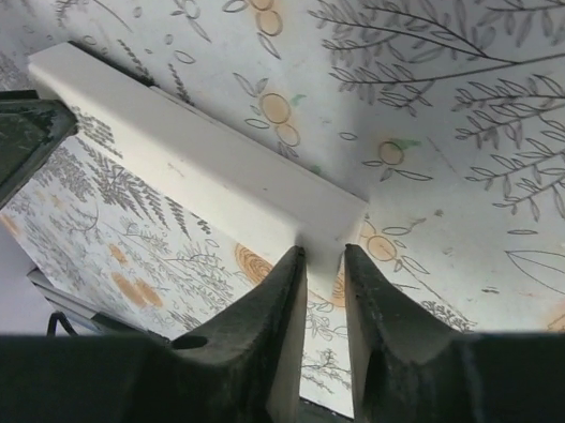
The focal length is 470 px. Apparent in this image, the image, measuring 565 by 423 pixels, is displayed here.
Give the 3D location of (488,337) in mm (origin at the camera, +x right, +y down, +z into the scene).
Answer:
(15, 9, 33)

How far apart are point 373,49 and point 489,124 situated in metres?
0.04

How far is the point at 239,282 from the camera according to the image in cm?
25.5

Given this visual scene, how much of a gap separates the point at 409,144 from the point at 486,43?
0.04 m

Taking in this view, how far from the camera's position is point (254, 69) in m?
0.15

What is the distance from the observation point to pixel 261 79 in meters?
0.15

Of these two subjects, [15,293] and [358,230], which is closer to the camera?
[358,230]

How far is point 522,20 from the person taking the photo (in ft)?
0.30

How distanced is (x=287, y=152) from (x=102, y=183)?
0.17m

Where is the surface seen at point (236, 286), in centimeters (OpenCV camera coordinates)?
(-2.5, 4.1, 26.0)

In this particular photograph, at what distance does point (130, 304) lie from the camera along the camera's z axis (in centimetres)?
43.3

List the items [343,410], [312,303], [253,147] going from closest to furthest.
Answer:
1. [253,147]
2. [312,303]
3. [343,410]

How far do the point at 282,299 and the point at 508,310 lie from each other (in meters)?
0.08

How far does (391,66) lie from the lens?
0.12 metres

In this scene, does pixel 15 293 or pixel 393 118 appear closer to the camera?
pixel 393 118

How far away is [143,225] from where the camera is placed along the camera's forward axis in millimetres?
294

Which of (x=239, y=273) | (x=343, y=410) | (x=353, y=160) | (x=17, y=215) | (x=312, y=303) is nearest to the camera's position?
(x=353, y=160)

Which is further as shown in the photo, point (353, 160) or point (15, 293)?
point (15, 293)

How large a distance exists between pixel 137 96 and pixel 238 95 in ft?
0.15

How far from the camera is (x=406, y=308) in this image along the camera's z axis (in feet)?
0.30

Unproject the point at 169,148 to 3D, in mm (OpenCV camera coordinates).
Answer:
(-39, -22, 165)

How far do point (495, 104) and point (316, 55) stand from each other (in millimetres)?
51

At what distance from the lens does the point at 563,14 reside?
0.278ft
